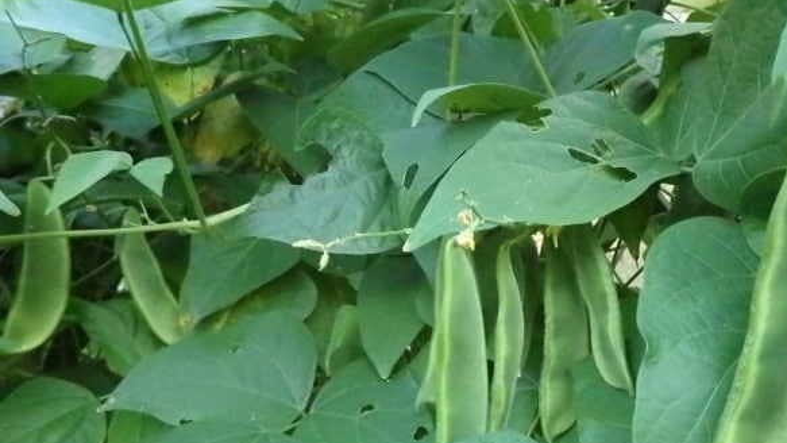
From the image, the width of the cluster of bean pod at 563,332 is estimated at 89 mm.
Measured in 3D, the distance from the flat bean pod at 779,324 to the cluster of bean pod at 563,332 is 122 mm.
